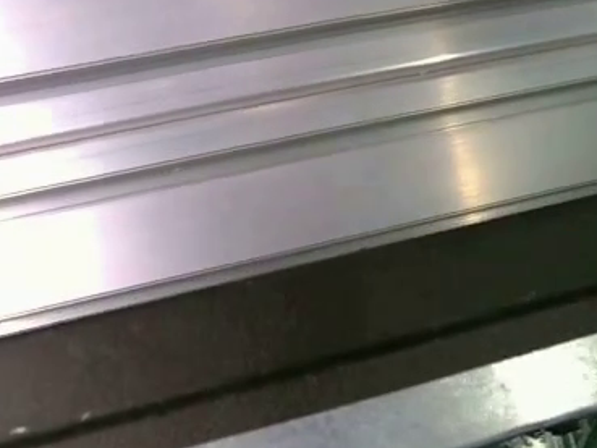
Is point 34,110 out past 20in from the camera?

nope

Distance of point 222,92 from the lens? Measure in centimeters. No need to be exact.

23cm

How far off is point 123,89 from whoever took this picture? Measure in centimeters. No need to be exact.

23cm

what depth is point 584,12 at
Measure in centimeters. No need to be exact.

24cm

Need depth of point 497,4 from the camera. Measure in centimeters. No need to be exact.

24cm

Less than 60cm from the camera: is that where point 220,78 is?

yep

